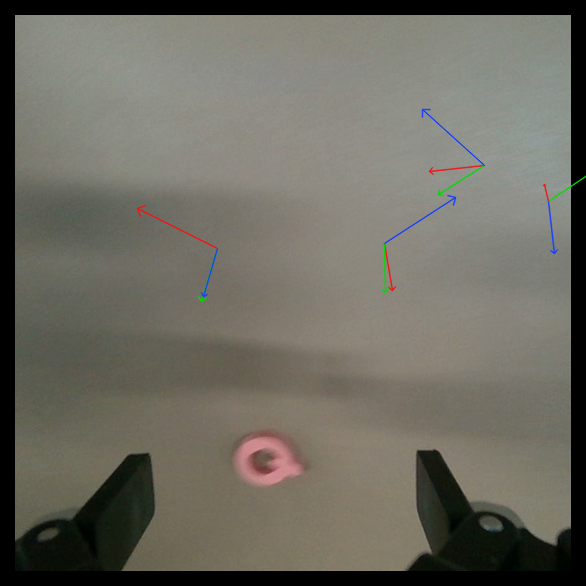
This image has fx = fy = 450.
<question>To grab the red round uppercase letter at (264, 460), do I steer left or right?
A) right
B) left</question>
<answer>B</answer>
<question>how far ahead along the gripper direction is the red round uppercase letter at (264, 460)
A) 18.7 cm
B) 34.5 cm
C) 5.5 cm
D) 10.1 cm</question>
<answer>D</answer>
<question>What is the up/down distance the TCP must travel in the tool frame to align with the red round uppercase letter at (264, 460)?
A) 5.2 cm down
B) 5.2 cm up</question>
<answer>A</answer>
